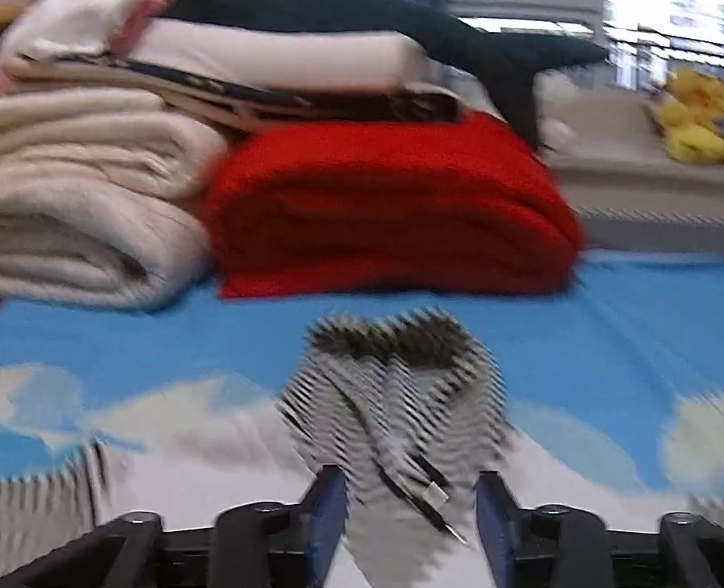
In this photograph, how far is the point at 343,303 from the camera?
866 mm

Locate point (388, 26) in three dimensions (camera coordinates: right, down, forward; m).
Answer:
(0.038, -0.459, 0.925)

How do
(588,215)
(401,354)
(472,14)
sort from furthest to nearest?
1. (472,14)
2. (588,215)
3. (401,354)

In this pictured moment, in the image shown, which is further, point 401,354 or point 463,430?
point 401,354

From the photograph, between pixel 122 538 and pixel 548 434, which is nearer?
pixel 122 538

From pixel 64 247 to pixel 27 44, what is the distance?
15.22 inches

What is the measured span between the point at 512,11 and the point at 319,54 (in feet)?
4.495

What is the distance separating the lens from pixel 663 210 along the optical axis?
123.7 cm

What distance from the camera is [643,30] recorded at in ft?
5.974

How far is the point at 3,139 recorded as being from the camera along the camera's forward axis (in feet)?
2.988

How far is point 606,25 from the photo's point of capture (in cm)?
185.3

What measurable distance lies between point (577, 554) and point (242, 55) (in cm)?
94.9

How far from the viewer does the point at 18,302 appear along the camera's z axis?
93.0cm

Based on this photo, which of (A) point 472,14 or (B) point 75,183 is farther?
(A) point 472,14

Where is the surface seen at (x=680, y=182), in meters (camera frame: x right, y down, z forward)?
(0.741, -0.279, 1.210)

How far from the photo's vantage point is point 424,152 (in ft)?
2.641

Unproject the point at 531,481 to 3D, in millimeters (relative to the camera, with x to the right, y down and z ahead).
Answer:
(141, 156, 455)

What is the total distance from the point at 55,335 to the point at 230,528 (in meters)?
0.865

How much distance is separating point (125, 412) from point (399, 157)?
48.2 cm

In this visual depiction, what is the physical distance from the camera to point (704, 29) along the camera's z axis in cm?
174.8

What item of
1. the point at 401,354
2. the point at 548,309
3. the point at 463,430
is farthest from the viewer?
the point at 548,309

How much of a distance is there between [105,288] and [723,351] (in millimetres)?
931

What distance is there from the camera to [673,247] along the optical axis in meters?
1.028
